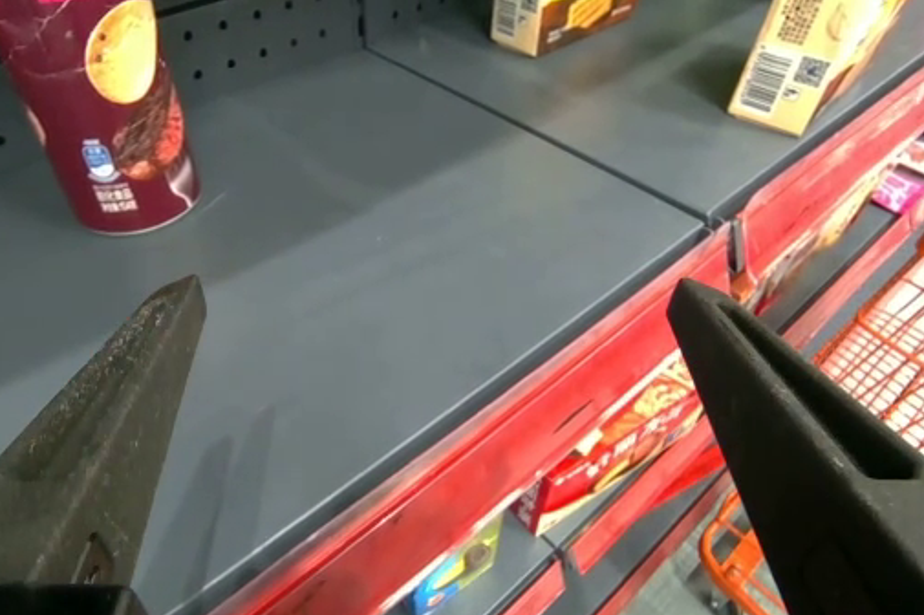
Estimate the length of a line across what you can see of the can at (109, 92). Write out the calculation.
True size ≈ 6.7 cm
Edge pixels: (32, 125), (167, 68)
Apparent size = √((167 - 32)² + (125 - 68)²) = 147 px
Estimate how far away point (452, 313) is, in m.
0.281
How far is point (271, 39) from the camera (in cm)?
41.4
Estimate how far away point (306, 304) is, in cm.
28.6
